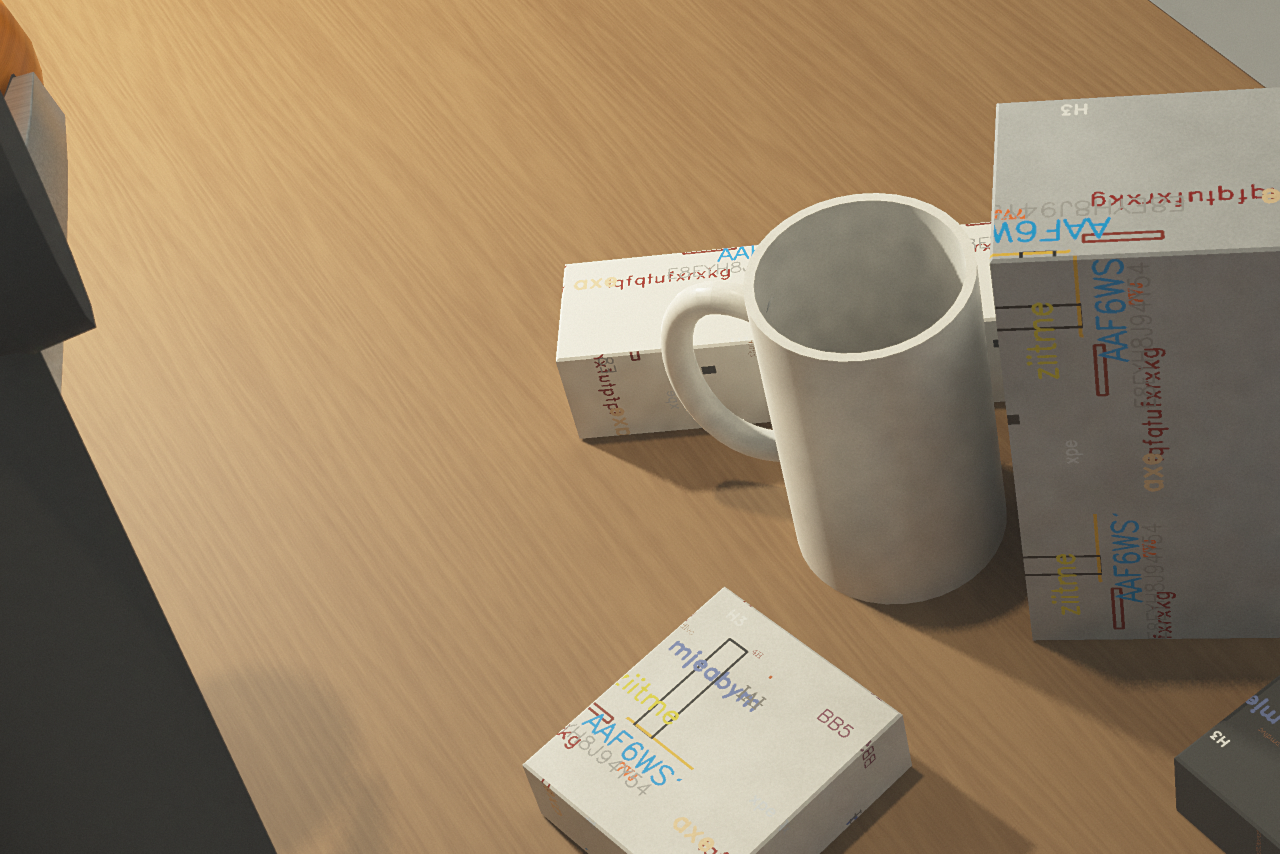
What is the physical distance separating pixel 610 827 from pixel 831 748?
66mm

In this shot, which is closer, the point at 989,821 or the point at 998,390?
the point at 989,821

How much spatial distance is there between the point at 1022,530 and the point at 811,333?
9.5 cm

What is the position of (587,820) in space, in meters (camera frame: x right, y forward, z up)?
(-0.015, 0.692, -0.110)

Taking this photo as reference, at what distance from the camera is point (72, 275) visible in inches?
15.50

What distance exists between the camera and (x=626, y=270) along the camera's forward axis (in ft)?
2.68

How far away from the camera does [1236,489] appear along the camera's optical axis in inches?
26.46

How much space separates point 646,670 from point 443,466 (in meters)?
0.14

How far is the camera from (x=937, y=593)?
75.2 cm

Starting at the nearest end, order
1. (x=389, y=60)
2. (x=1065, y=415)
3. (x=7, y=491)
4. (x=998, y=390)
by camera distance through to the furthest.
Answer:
(x=7, y=491) < (x=1065, y=415) < (x=998, y=390) < (x=389, y=60)

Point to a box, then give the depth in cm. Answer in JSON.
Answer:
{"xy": [721, 747], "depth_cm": 69.9}

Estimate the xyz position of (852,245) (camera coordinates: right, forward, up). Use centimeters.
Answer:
(6.3, 72.8, 5.3)

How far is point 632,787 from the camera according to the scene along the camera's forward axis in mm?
695

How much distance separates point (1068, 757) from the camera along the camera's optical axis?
70.7cm

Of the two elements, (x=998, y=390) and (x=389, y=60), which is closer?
(x=998, y=390)

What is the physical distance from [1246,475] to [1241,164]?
0.300 feet

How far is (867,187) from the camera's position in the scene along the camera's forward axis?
0.88m

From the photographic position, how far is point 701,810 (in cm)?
68.6
